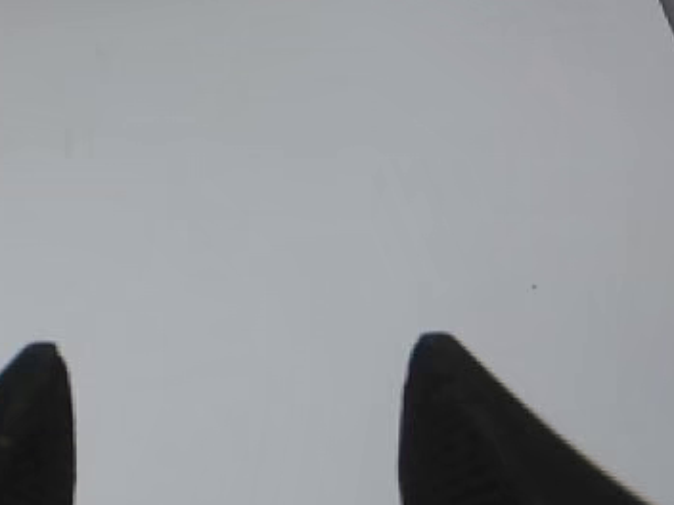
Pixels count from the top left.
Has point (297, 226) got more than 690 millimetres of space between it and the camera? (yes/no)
no
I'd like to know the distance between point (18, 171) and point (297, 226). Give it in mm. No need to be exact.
approximately 128 millimetres
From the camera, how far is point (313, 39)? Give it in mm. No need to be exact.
approximately 484 millimetres
